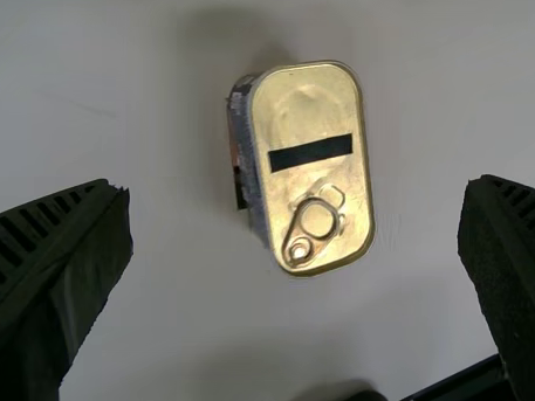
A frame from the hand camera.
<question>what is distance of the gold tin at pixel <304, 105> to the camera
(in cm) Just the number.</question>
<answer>20</answer>
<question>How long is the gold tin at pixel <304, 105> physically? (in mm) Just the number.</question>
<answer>95</answer>
